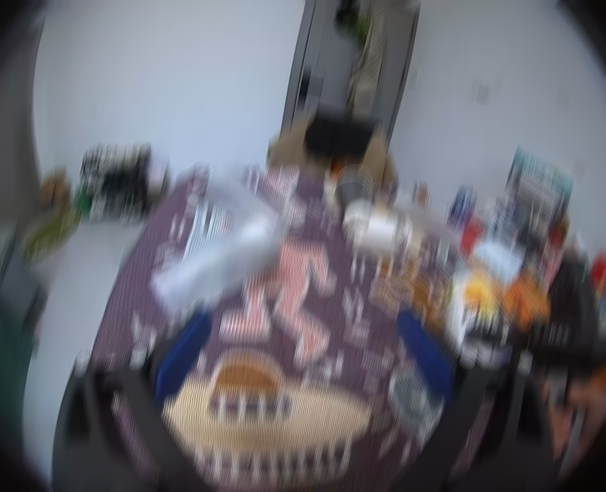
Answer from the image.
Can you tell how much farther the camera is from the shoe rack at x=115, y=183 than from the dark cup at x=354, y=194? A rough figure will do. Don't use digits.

nine hundred six millimetres

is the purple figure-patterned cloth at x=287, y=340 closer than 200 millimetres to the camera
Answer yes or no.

no

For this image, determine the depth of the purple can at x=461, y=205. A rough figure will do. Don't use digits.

five hundred forty-two millimetres

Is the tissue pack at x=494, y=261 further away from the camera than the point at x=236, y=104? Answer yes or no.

no

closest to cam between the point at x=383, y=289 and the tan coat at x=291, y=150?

the point at x=383, y=289

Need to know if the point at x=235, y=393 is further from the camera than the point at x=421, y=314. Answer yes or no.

no

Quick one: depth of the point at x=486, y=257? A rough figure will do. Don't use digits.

four hundred thirty-one millimetres

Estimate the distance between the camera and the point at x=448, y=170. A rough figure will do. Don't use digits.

one thousand one hundred forty-eight millimetres

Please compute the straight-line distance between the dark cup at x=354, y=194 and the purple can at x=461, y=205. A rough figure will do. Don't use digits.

three hundred fifty-seven millimetres

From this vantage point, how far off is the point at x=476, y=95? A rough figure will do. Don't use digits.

eight hundred nineteen millimetres

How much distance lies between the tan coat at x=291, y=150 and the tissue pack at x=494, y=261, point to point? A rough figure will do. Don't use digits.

nine hundred twenty-seven millimetres

